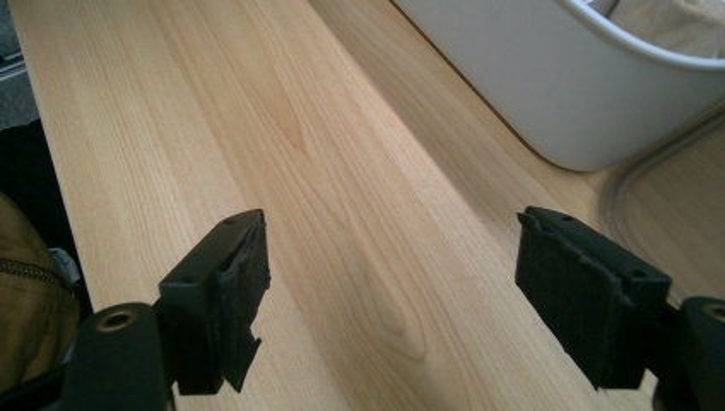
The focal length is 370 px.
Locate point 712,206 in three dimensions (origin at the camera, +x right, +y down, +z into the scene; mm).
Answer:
(167, 1, 176)

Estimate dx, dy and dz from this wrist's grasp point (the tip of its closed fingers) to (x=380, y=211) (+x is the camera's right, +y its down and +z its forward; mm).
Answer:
(0, -3, 71)

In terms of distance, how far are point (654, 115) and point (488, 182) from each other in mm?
71

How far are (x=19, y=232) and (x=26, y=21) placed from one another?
14.0 cm

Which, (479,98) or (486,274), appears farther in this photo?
(479,98)

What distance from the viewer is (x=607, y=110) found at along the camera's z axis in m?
0.138

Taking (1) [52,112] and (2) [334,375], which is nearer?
(2) [334,375]

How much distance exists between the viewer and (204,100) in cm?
21.5

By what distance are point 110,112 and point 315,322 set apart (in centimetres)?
17.2

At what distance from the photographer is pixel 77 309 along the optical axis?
24.6 centimetres

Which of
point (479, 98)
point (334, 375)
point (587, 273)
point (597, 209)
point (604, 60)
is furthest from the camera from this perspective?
point (479, 98)

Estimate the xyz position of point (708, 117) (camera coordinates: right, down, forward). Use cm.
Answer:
(18.2, -4.6, 19.4)

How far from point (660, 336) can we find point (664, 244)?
0.137m

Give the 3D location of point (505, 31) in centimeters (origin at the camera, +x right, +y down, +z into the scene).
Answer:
(6.1, -7.4, 15.8)

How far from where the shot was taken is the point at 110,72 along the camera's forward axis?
8.91 inches

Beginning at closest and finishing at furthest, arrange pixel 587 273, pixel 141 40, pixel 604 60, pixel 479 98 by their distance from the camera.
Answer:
pixel 587 273, pixel 604 60, pixel 479 98, pixel 141 40

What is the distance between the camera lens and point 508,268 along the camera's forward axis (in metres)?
0.170

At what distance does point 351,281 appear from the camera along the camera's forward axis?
170 millimetres

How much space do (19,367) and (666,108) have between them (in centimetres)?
33.7

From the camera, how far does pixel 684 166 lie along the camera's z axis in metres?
0.184

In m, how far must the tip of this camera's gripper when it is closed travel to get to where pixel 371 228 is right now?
0.068

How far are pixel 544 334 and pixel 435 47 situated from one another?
16.8 cm

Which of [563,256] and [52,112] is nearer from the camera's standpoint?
[563,256]

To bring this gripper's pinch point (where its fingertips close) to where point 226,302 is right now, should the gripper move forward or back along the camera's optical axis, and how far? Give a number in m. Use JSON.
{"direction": "back", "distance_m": 0.044}

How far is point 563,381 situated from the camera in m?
0.150

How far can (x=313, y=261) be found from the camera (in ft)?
0.572

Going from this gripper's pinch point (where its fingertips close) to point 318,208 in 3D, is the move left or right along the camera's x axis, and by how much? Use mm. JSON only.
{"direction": "left", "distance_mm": 30}
